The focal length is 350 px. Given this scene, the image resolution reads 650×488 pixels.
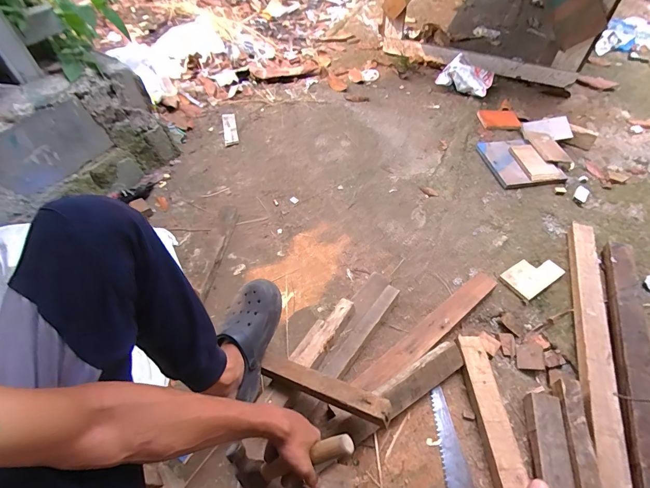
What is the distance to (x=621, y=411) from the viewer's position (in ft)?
2.512

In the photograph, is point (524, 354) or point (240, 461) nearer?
point (240, 461)

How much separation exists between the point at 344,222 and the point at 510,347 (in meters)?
0.607

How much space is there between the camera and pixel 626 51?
193.0 cm

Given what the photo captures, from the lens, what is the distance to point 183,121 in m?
1.574

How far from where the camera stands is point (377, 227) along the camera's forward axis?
1.171 metres

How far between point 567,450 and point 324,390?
52.0 centimetres

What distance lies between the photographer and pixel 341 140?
1.483 meters

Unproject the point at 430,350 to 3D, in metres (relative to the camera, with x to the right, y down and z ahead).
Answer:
(0.261, 0.262, 0.862)

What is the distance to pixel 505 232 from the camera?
115.0 centimetres

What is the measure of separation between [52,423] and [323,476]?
21.95 inches

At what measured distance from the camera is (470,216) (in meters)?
1.194

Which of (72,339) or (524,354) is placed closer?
(72,339)

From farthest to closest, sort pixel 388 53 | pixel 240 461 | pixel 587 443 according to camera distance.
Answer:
pixel 388 53
pixel 587 443
pixel 240 461

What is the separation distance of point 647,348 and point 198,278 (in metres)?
1.171

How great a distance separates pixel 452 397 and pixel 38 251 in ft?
2.755

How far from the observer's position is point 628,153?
141.1 centimetres

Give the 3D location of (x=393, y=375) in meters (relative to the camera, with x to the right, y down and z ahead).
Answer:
(0.162, 0.313, 0.830)

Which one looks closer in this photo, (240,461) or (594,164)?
(240,461)

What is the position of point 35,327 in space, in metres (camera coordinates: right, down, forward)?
(-0.288, 0.083, 0.347)

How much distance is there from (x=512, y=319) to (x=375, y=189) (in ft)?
2.049

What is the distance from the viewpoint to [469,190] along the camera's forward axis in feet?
4.168

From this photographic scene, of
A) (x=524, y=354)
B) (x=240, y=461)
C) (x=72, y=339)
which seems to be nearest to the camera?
(x=72, y=339)
